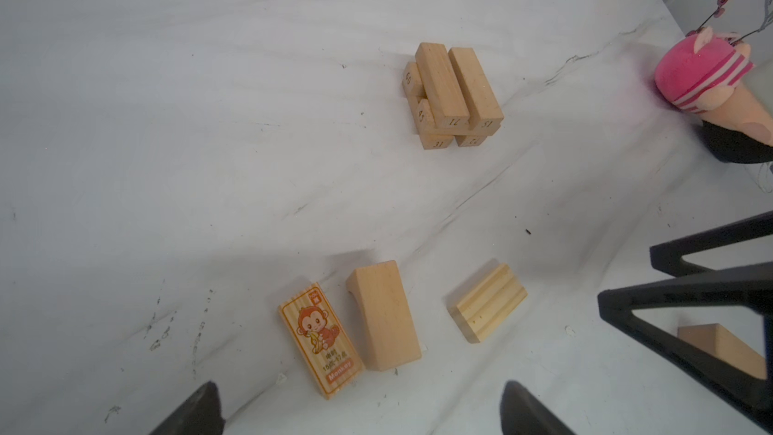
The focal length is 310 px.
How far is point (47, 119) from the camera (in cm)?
21.1
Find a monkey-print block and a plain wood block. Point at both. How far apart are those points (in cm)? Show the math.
Monkey-print block: pixel (309, 318), depth: about 19.4 cm
Plain wood block: pixel (374, 283), depth: about 19.8 cm
Offset in the image plane: about 4.5 cm
Depth offset = 19.8 - 19.4 = 0.4 cm
Total distance = sqrt(offset in the image plane^2 + depth offset^2) = sqrt(4.5^2 + 0.4^2) = 4.5 cm
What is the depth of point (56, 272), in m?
0.181
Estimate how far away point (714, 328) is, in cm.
26.4
